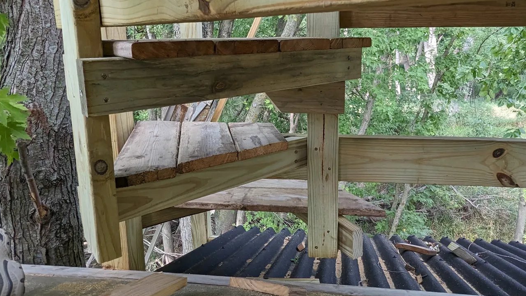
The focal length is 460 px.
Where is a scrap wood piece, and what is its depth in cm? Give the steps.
Position in the image: (268, 287)
Opposite edges: (228, 281), (306, 294)
Size in pixels = sqrt((306 - 228)^2 + (294 - 281)^2) = 79 px
Physical size ≈ 16.8 cm
Distance = focal length * physical size / size in pixels = 460 * 16.8 / 79 = 97.8 cm
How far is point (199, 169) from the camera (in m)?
0.87
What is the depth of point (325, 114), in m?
1.08
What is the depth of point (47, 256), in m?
1.40
